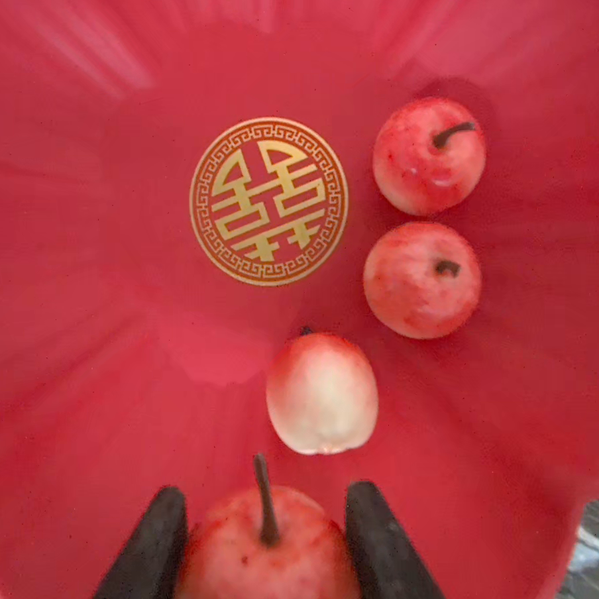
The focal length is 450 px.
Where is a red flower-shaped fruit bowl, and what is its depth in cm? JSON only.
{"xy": [133, 50], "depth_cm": 16.9}
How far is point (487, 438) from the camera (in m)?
0.131
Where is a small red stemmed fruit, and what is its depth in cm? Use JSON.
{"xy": [266, 585], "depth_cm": 7.5}
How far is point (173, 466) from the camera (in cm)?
14.5
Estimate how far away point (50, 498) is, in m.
0.128
